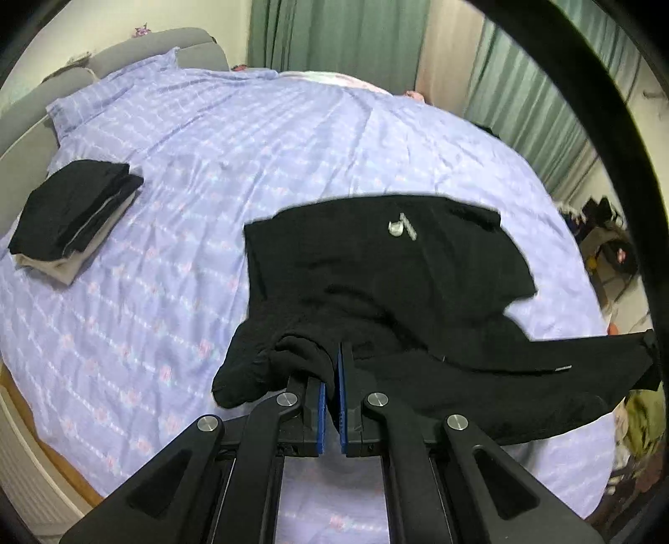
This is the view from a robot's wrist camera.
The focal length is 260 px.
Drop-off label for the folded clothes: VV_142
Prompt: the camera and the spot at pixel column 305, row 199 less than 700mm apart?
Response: yes

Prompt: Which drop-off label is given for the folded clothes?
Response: The folded clothes' drop-off label is VV_142.

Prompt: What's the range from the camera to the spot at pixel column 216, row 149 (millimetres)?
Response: 482

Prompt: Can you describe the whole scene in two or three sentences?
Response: The view looks down at a bed with a patterned lavender sheet and a grey padded headboard. A black garment is laid out in the middle with a black gripper at its near edge, and a folded black and beige stack sits to the left. Green and beige curtains hang behind the bed, and assorted items are piled at the right.

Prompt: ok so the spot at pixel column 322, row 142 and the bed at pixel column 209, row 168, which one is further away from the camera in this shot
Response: spot at pixel column 322, row 142

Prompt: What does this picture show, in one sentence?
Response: A two-fingered gripper is reaching toward a black garment spread on a bed, with a small folded stack of clothes nearby.

